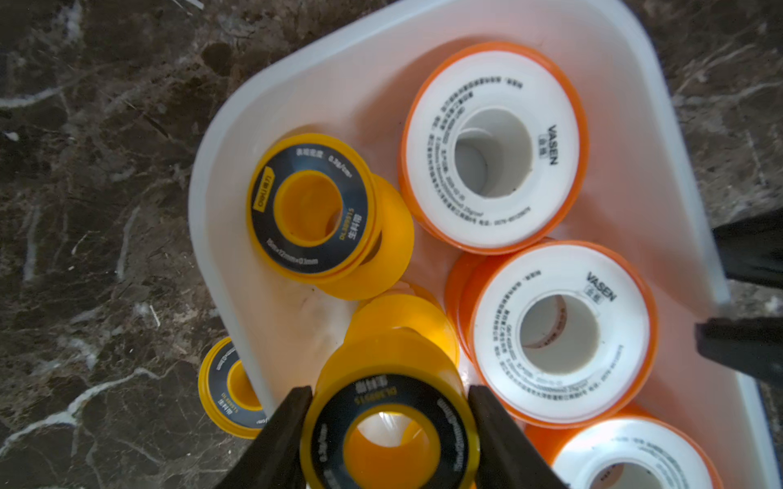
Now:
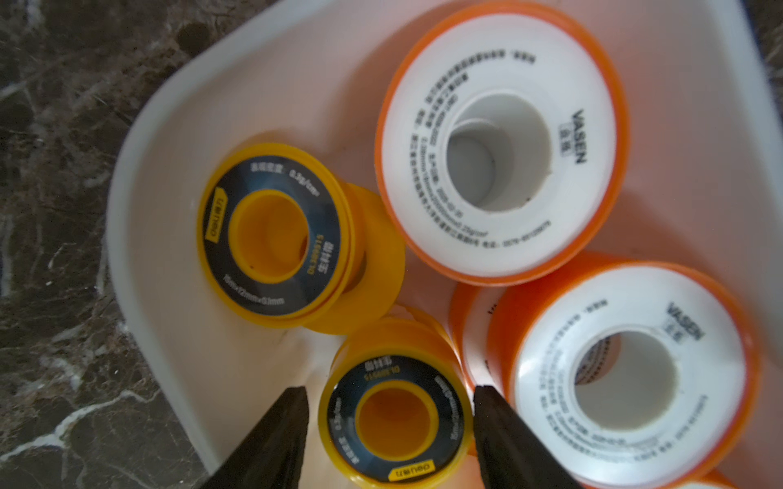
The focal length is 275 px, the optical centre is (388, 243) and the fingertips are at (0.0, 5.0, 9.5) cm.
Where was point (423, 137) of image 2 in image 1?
[437, 137]
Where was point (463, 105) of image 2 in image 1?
[468, 115]
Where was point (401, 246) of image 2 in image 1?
[411, 226]
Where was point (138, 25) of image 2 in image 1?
[169, 42]
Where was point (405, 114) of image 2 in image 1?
[425, 118]
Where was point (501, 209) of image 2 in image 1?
[494, 195]
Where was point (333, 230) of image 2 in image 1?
[362, 205]
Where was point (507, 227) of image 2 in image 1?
[498, 210]
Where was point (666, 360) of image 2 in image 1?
[592, 318]
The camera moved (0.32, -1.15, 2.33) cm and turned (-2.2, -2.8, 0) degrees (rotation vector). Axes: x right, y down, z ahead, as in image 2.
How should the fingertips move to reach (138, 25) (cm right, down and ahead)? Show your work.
Same point in image 1: (169, 42)
Lens distortion: small
Corrected for the turn = (169, 42) rotated by (2.2, 2.8, 0) degrees = (184, 33)
Parallax in x = 184 - 138 = 46 px
Pixels from centre = 184 - 388 = -204 px
Depth = (focal length · move right - pixels from centre · move ahead) / parallax = (275 · 0.32 - (-204) · 2.33) / 46 = (88 - (-475.32)) / 46 = 563.32 / 46 = 12.2 cm
Right of the camera ≈ -11.1 cm
Down from the camera ≈ -9.1 cm
Offset = (right, down, depth) - fingertips = (-11.1, -9.1, 12.2) - (0.0, 5.0, 9.5) = (-11.1, -14.1, 2.7) cm
If I closed now, would that point be between the fingertips? no
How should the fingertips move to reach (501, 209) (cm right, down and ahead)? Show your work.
Same point in image 1: (494, 195)
Lens distortion: small, but non-square pixels can throw off triangulation
Estimated depth ≈ 8.3 cm
Right of the camera = (x - centre x) · depth / focal length = (501 - 388) · 8.3 / 275 = 3.4 cm
Down from the camera = (y - centre y) · depth / focal length = (209 - 243) · 8.3 / 275 = -1.0 cm
Offset = (right, down, depth) - fingertips = (3.4, -1.0, 8.3) - (0.0, 5.0, 9.5) = (3.4, -6.0, -1.2) cm
If I closed now, would that point be between the fingertips? no
